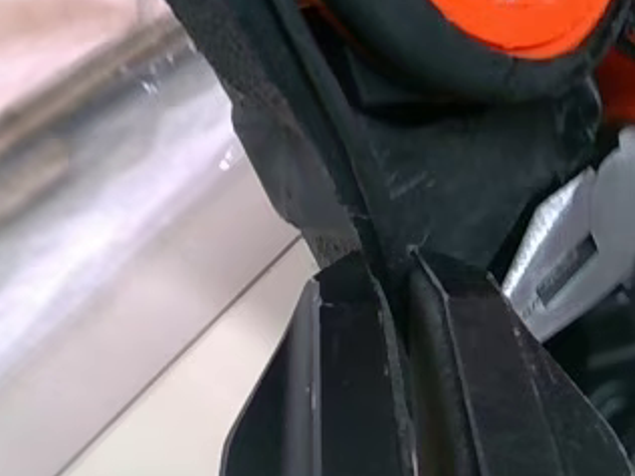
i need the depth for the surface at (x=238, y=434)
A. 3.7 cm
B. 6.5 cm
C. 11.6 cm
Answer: B
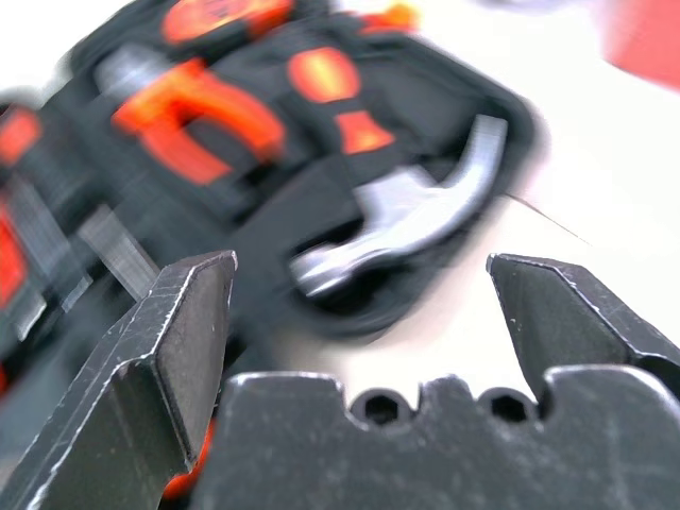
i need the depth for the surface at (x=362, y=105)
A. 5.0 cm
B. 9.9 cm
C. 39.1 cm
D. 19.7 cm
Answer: D
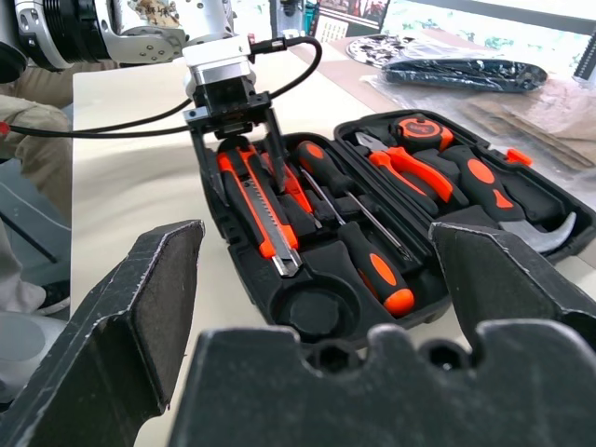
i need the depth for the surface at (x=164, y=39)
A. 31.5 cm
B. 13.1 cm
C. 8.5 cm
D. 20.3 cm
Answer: A
